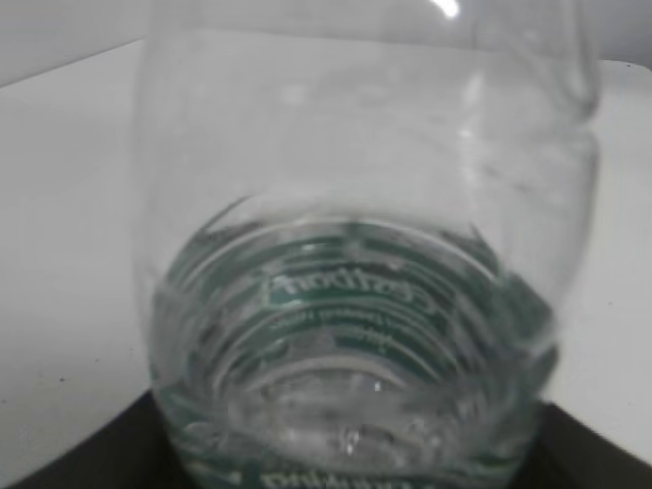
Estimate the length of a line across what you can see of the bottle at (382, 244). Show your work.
Actual size ≈ 23.9 cm
Opposite edges: (136, 244), (585, 244)
Size in the image = 585 − 136 = 449 px
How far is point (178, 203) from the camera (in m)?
0.286
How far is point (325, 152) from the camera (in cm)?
35.0
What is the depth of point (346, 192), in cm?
30.5
